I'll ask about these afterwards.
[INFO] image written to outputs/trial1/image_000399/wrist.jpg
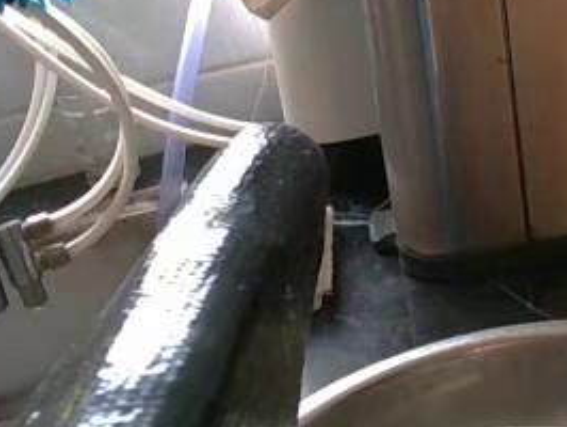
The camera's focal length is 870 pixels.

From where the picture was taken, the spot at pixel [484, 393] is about 9.5 inches away.
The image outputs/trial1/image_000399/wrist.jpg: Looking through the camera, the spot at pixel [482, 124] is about 13.4 inches away.
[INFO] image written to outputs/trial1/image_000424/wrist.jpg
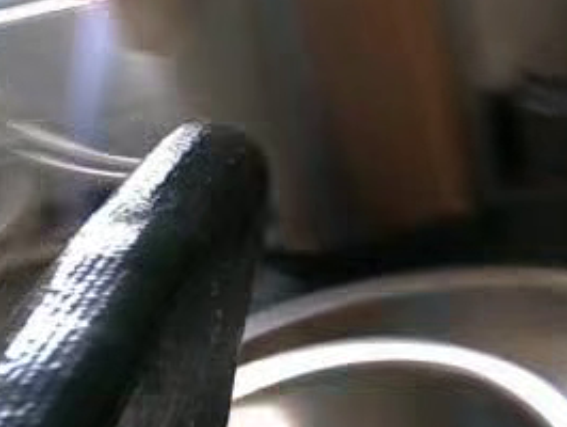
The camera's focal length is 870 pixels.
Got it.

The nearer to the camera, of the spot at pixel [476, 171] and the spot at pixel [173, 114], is the spot at pixel [476, 171].
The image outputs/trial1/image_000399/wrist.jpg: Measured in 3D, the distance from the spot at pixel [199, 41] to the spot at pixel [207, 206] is 17.6 inches.
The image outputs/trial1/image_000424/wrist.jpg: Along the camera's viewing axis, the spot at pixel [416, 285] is 10.2 inches out.
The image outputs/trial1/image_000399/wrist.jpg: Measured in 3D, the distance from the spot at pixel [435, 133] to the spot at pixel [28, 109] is 10.8 inches.
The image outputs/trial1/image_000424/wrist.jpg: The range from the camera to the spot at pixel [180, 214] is 3.1 inches.
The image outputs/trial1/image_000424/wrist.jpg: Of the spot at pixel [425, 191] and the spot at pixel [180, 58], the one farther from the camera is the spot at pixel [180, 58].
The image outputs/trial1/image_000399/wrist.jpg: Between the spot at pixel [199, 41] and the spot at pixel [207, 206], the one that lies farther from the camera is the spot at pixel [199, 41].
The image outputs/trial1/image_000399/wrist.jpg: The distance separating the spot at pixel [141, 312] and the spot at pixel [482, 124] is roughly 11.5 inches.
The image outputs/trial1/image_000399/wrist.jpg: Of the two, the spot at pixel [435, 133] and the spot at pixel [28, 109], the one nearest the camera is the spot at pixel [435, 133].
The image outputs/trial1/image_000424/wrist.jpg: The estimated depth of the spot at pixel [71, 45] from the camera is 21.8 inches.
